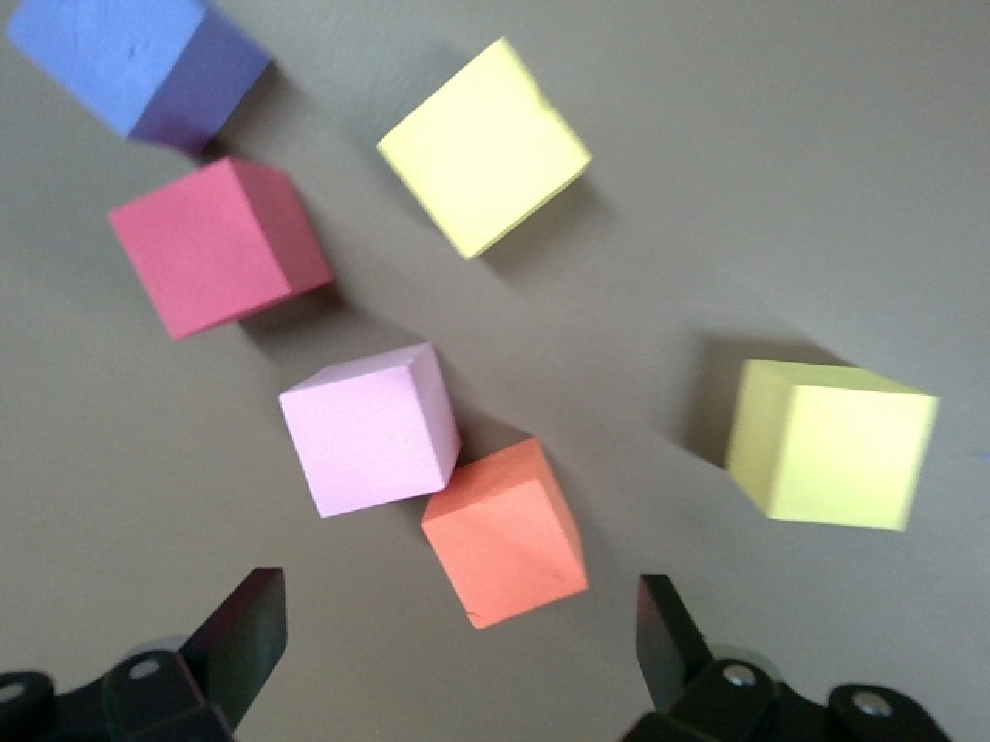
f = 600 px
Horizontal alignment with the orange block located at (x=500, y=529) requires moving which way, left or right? right
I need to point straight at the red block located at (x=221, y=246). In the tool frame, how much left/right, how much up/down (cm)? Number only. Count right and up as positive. [-10.7, 10.9]
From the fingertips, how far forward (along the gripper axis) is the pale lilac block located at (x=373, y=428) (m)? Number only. 0.100
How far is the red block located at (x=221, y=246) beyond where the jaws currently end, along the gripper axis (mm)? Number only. 97
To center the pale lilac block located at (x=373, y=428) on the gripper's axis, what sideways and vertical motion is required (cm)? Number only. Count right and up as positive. [-4.5, 3.1]
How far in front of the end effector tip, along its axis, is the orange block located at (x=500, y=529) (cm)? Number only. 11.0
